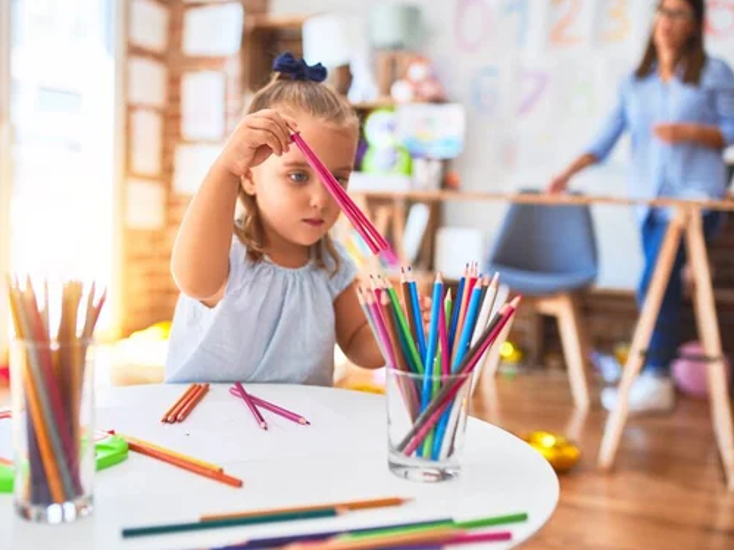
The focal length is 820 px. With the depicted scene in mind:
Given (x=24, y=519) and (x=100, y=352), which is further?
(x=100, y=352)

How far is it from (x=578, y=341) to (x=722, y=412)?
695 mm

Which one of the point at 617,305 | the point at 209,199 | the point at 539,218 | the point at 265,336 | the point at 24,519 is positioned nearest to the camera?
the point at 24,519

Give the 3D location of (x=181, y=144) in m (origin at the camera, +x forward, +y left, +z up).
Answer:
(4.09, 0.93, 0.65)

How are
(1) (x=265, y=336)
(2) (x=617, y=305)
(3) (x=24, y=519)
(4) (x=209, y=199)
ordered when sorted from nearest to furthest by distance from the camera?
(3) (x=24, y=519), (4) (x=209, y=199), (1) (x=265, y=336), (2) (x=617, y=305)

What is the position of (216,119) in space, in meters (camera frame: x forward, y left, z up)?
(4.03, 0.74, 0.76)

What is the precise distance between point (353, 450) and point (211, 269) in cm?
33

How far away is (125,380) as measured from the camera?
114 inches

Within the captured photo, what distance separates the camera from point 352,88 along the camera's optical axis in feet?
12.9

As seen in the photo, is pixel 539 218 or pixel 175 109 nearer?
pixel 539 218

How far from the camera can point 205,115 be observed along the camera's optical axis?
13.3 ft

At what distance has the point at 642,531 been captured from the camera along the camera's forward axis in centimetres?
180

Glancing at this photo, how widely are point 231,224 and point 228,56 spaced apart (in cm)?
331

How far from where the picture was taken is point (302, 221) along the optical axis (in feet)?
3.54

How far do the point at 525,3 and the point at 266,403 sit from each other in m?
3.51

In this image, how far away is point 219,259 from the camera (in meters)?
0.94

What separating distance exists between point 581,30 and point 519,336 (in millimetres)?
1459

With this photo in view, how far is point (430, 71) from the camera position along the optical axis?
391 centimetres

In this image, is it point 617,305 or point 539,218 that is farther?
point 617,305

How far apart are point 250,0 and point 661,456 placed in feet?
9.60

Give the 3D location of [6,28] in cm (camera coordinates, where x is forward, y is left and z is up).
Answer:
(302, 134, 91)

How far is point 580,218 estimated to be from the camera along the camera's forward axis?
307 cm

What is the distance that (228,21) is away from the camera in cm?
400
